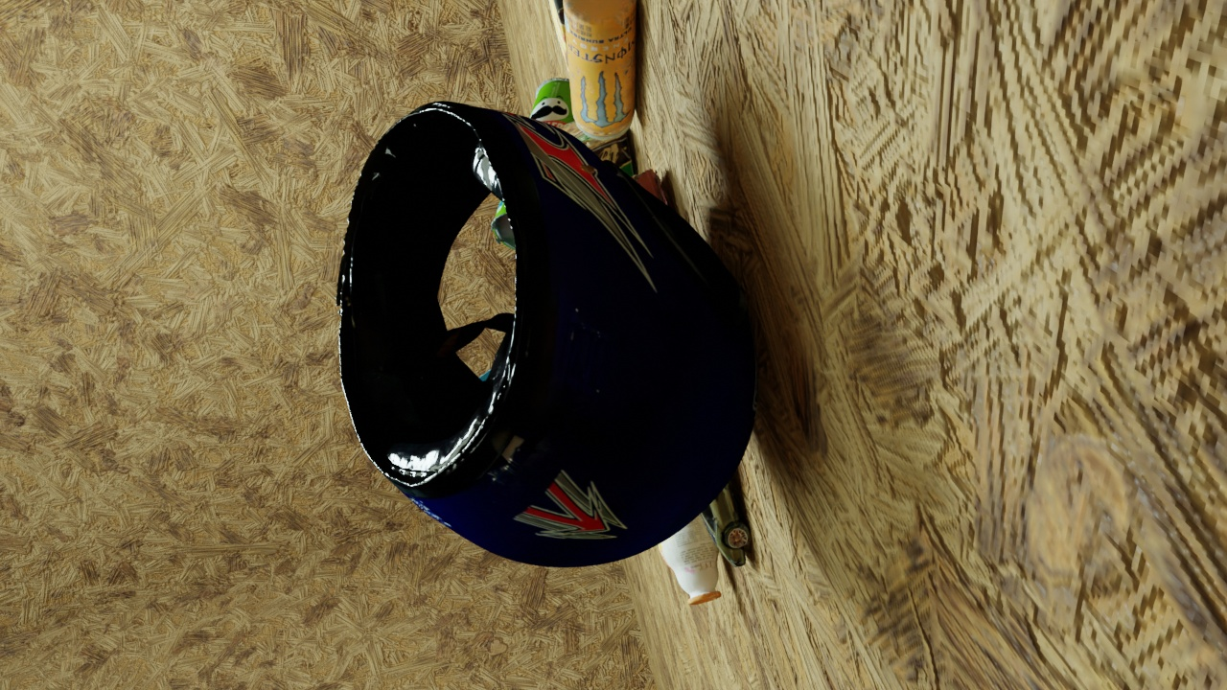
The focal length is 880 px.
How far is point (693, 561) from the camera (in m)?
0.874
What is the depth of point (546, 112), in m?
1.002
